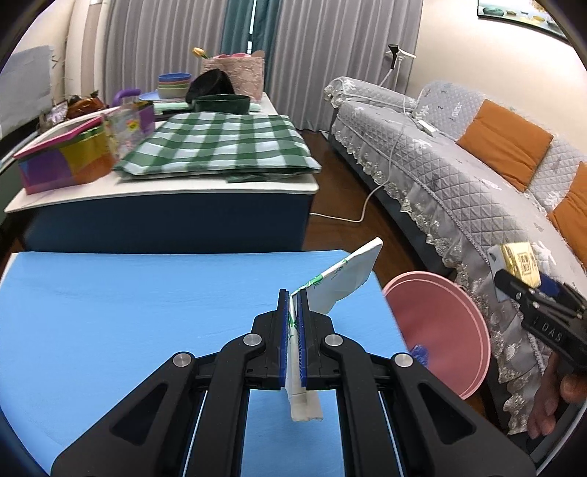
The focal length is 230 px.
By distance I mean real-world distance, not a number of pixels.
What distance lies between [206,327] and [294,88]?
79.53 inches

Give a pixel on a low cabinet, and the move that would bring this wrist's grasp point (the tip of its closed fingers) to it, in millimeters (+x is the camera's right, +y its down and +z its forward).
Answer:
(165, 206), offset (-148, -73, 99)

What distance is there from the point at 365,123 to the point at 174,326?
1196 mm

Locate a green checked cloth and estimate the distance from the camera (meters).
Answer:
(220, 147), 0.291 meters

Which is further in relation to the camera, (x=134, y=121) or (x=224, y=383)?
(x=134, y=121)

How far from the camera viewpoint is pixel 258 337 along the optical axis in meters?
0.074

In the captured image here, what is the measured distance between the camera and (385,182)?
2.832 feet

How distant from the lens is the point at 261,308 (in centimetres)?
24.3

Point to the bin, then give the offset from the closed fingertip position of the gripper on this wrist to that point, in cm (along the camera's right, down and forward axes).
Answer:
[437, 327], offset (30.7, 15.3, 25.6)

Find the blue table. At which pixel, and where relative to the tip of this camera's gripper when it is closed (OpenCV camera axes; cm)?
(128, 294), offset (-20.2, 3.2, 8.7)

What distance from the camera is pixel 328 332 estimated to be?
0.081 meters

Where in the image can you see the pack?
(521,262)

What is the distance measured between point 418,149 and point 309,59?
1.477 meters

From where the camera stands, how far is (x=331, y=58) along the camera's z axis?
1486 mm

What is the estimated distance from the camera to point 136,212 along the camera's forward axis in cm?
22.5

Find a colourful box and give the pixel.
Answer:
[66, 158]

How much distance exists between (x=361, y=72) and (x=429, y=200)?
1.716 meters

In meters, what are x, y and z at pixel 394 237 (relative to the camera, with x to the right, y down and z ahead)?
(0.426, -0.006, 0.888)

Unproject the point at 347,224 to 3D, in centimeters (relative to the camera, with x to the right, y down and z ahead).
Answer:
(21.8, -6.2, 90.7)

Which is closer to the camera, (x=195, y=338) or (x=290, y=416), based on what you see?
(x=290, y=416)

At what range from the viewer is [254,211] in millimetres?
260

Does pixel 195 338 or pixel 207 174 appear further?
pixel 207 174

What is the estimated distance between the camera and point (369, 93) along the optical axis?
51.02 inches
